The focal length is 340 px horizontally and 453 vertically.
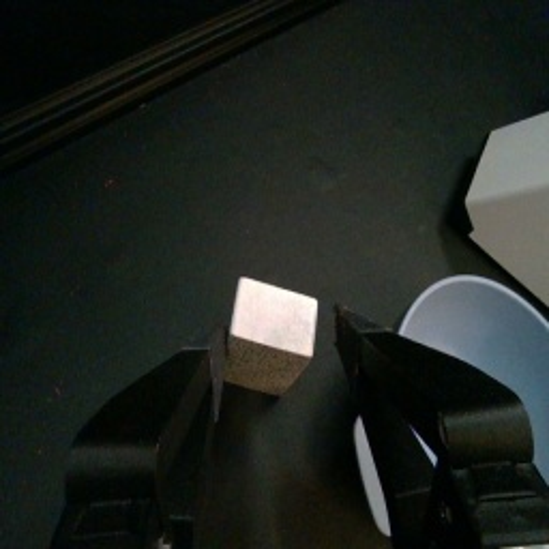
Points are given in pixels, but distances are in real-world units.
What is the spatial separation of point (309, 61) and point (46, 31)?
221 millimetres

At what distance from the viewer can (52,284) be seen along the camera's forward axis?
0.753ft

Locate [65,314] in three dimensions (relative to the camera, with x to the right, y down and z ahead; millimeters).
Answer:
(-142, 19, 225)

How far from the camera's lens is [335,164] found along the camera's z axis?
296mm

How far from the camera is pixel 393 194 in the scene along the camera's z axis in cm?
29.6

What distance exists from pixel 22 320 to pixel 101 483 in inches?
7.88

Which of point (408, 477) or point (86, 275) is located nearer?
point (408, 477)

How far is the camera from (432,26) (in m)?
0.369

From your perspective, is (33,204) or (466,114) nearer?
(33,204)

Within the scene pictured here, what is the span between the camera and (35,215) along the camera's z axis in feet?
0.796

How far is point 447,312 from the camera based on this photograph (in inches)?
8.67

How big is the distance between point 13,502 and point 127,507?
181 mm

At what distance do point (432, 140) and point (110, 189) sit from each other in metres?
0.289

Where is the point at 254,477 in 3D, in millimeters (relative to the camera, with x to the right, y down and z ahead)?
(-14, 96, 214)

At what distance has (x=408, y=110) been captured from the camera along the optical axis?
1.077ft

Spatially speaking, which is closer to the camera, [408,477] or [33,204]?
[408,477]

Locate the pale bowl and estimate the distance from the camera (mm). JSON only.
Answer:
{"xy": [492, 339], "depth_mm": 226}

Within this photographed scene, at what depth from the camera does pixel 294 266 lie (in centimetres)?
26.1
